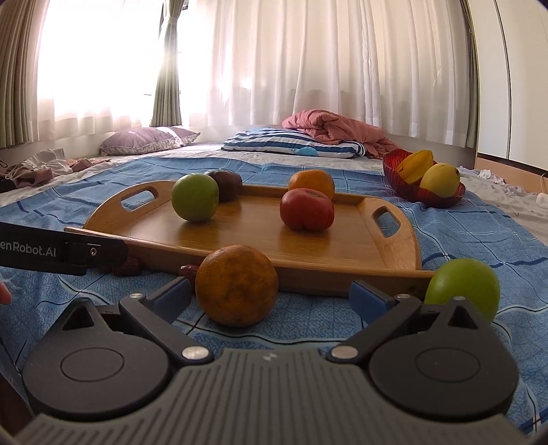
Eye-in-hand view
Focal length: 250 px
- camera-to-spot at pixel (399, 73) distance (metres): 1.39
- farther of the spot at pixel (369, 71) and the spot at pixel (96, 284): spot at pixel (369, 71)
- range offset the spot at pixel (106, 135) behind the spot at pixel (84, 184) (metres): 0.83
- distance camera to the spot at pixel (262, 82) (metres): 1.62
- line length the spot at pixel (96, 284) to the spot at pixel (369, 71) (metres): 1.82
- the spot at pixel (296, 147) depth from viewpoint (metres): 1.16
